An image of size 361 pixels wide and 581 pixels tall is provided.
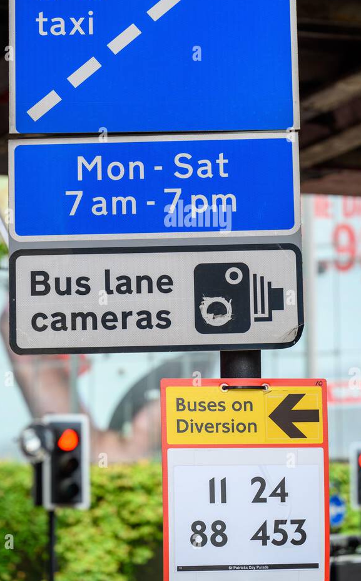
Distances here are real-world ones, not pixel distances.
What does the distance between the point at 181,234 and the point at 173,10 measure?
2.20ft

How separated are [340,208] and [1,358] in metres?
8.96

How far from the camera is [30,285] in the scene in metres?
3.25

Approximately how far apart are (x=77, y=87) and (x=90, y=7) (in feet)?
0.79

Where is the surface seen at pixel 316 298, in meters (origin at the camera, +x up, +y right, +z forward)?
(-0.19, 3.37, 29.84)

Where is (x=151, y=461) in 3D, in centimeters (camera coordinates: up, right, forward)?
(-332, -57, 2373)

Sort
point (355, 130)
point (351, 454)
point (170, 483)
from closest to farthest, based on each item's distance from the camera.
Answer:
point (170, 483), point (355, 130), point (351, 454)

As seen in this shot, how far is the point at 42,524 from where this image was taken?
22304 millimetres

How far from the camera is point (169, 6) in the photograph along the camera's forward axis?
3.45m

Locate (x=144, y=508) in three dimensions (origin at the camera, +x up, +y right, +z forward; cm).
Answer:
(-394, -64, 2201)

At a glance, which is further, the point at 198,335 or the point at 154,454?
the point at 154,454

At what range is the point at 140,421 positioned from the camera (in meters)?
27.7

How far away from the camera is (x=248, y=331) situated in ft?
10.6

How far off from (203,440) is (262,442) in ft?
0.52

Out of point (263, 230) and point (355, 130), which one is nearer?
point (263, 230)

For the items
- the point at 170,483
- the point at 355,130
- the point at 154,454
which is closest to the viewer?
the point at 170,483

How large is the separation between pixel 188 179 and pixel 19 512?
19.9 meters

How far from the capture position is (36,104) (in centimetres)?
338

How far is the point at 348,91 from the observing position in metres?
8.97

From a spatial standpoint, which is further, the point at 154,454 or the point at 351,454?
the point at 154,454

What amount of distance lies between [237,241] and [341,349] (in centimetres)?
2692

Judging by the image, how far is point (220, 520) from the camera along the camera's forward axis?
3.23 metres

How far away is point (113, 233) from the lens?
3.26m
